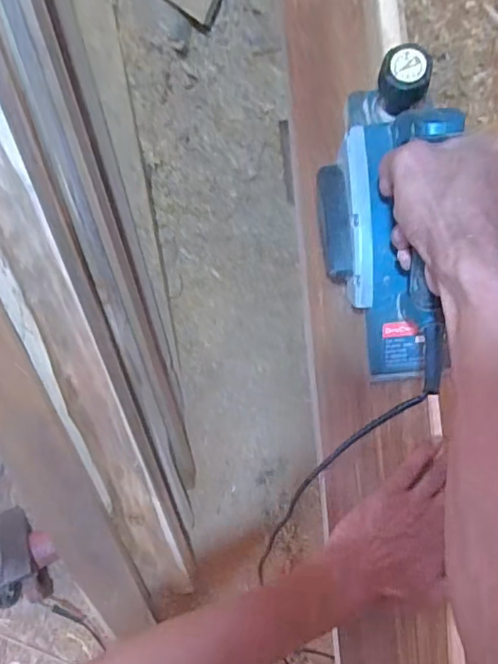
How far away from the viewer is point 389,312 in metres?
0.461

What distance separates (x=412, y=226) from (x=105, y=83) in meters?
0.847

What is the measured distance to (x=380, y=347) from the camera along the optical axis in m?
0.471

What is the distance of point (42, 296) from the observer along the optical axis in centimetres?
82.5

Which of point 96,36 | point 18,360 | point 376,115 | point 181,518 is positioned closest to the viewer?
point 376,115

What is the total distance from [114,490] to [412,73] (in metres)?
0.862

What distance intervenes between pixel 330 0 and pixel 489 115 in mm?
218

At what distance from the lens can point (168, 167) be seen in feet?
3.805

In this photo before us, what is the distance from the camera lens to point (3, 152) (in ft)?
2.389

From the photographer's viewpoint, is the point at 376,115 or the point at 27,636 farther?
the point at 27,636

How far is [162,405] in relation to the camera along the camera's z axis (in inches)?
44.65

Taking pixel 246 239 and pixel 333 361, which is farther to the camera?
pixel 246 239

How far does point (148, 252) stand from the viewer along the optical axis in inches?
46.37

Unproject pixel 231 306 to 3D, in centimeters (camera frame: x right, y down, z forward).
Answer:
(-4.1, -4.5, 131.5)

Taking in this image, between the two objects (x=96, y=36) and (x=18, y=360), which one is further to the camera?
(x=96, y=36)

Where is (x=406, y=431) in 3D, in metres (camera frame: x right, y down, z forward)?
(0.149, 0.096, 0.478)

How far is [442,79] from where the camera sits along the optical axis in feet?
2.256

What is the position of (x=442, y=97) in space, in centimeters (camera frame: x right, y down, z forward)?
(23.0, -26.3, 68.4)

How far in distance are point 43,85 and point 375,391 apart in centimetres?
65.1

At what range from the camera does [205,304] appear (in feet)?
4.340

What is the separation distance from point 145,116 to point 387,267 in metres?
0.798

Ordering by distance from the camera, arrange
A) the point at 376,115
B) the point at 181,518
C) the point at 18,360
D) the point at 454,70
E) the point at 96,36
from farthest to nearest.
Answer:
the point at 181,518, the point at 96,36, the point at 18,360, the point at 454,70, the point at 376,115

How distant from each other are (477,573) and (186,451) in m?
1.060
